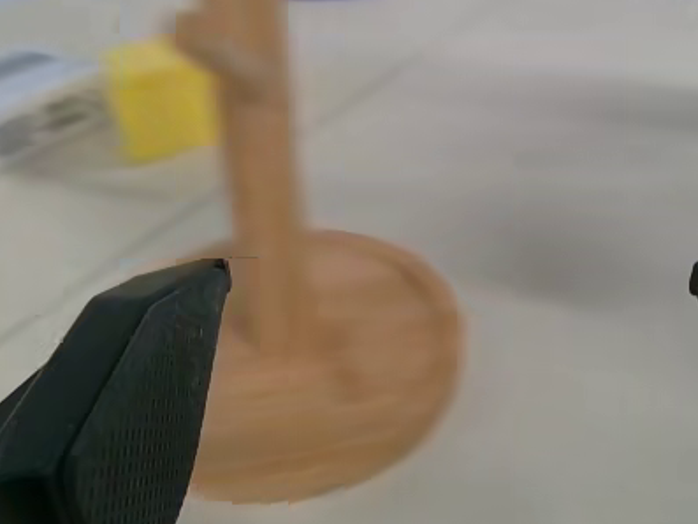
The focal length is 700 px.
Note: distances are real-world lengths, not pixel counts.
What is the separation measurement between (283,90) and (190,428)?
0.396 ft

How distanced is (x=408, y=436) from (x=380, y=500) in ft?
0.07

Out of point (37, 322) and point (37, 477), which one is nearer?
point (37, 477)

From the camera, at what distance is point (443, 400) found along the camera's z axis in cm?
22.4

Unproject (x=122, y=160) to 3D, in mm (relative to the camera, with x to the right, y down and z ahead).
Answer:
(-120, -54, 377)

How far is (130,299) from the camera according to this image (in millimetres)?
79

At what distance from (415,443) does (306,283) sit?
6.2 centimetres

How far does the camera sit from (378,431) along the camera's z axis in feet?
0.70

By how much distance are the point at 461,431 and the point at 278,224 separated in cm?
8.7

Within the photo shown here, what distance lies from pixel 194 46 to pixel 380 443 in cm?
12.3

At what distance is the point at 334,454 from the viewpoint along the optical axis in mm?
207

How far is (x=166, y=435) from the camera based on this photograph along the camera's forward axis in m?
0.08

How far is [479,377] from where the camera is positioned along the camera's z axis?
23.8 centimetres

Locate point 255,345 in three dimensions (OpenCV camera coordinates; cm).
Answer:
(-3.1, 2.8, 23.8)

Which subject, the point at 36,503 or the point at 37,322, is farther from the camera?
the point at 37,322

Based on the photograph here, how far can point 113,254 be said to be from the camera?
1.012ft

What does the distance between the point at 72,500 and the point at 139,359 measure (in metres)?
0.02

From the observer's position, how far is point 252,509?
203 millimetres

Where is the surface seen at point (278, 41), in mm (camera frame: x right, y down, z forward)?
(-18, -57, 179)

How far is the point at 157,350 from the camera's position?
3.04 inches
